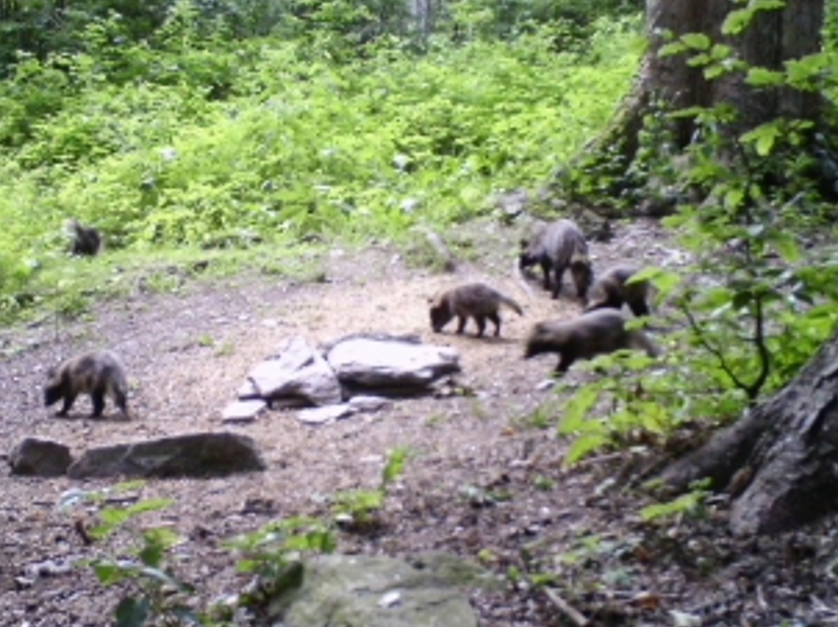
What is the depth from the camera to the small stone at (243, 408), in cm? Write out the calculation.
Opposite edges: (220, 411), (267, 408)
Actual size across the line of sight ≈ 32.6 cm
Apparent size = √((267 − 220)² + (411 − 408)²) = 47 px
Focal length ≈ 1050 px
Depth = focal length × actual size ÷ apparent size = 1050 × 32.6 ÷ 47 = 728.3 cm
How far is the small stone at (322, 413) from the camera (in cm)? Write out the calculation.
Opposite edges: (297, 418), (355, 410)
Actual size across the line of sight ≈ 38.9 cm
Apparent size = √((355 − 297)² + (418 − 410)²) = 59 px
Depth = focal length × actual size ÷ apparent size = 1050 × 38.9 ÷ 59 = 692.3 cm
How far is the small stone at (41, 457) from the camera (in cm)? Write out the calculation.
Opposite edges: (8, 458), (73, 459)
Actual size across the line of sight ≈ 38.8 cm
Apparent size = √((73 − 8)² + (459 − 458)²) = 65 px
Depth = focal length × actual size ÷ apparent size = 1050 × 38.8 ÷ 65 = 626.8 cm
